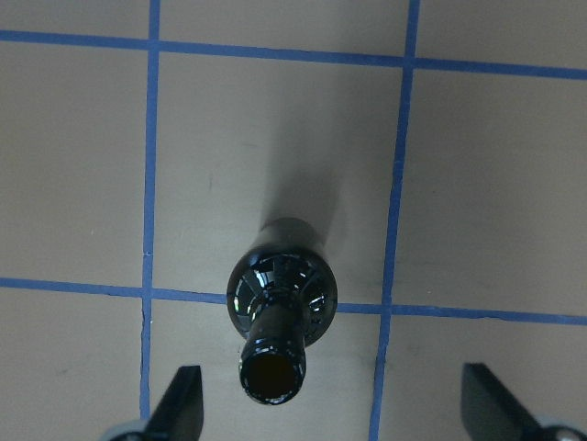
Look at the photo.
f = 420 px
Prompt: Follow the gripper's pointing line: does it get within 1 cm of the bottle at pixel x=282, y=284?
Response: No

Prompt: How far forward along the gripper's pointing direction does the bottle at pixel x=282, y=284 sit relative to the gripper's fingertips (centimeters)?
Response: About 9.4 cm

